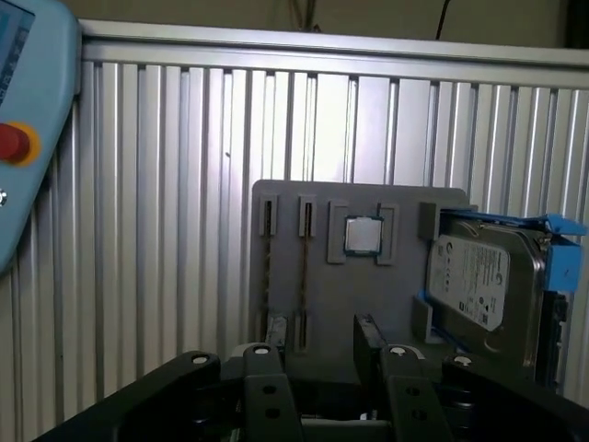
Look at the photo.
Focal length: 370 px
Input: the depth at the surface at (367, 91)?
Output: approx. 0.344 m
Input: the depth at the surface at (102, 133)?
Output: approx. 0.339 m
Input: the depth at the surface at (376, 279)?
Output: approx. 0.352 m
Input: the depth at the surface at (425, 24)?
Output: approx. 1.055 m
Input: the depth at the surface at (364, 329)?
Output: approx. 0.140 m
